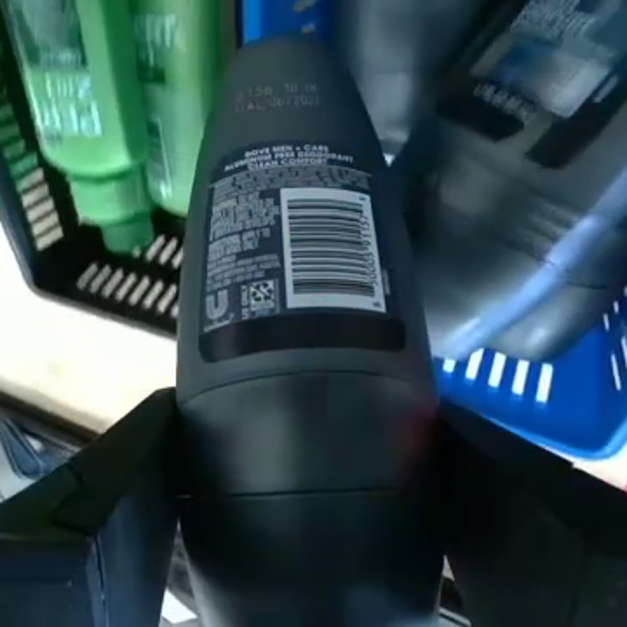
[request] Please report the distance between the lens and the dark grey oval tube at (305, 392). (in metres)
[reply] Looks like 0.079 metres.
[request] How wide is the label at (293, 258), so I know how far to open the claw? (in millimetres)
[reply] About 27 millimetres, judging by the image.
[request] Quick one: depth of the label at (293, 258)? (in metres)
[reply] About 0.086 metres.
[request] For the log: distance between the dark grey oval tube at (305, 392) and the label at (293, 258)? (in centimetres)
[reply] It comes to 2.1 centimetres.
